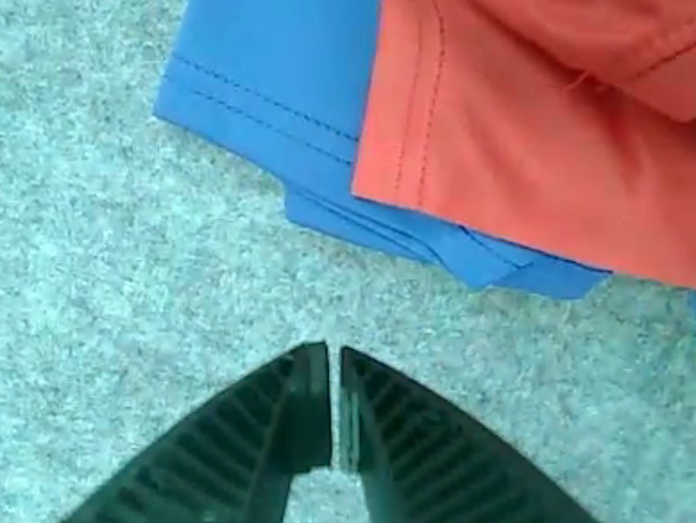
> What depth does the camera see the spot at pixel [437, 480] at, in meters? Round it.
around 0.10m
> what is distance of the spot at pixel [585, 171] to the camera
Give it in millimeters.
around 176mm
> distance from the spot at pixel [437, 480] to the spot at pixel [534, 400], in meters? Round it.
around 0.13m
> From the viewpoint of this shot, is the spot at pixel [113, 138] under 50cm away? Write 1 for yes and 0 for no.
1
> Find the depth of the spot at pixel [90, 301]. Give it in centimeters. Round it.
around 23cm
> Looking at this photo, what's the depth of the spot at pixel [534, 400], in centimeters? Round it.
around 23cm
